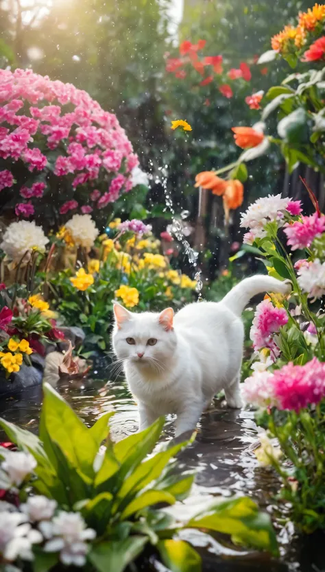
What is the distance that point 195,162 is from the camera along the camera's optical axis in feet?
18.9

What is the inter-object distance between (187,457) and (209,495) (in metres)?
0.36

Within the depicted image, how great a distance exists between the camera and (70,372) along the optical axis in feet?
11.8

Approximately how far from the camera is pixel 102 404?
2938 mm

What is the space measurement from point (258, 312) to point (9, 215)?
2032mm

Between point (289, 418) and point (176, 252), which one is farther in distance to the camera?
point (176, 252)

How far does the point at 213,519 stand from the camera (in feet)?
4.73

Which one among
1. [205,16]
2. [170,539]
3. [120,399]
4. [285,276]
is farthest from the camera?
[205,16]

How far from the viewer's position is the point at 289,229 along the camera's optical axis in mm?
1687

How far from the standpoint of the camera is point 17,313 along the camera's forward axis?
3.45 metres

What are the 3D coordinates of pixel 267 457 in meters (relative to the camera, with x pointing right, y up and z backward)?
(0.28, -0.45, -1.67)

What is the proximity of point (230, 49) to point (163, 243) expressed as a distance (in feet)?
6.00

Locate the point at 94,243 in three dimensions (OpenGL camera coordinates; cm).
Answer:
(-50, 31, -472)

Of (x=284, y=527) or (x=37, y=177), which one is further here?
(x=37, y=177)

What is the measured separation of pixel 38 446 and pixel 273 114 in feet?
15.1

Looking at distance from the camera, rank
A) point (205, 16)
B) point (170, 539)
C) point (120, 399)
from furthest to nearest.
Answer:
point (205, 16) → point (120, 399) → point (170, 539)

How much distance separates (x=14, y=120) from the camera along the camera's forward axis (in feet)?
11.1

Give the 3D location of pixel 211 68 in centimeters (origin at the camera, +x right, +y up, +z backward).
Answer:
(44, 194, -565)

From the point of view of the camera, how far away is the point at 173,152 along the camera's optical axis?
5902 mm

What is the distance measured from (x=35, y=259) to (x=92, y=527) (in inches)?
101

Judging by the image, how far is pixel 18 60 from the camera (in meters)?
5.57

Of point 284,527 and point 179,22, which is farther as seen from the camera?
point 179,22

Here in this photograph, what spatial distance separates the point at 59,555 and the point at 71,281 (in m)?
2.77
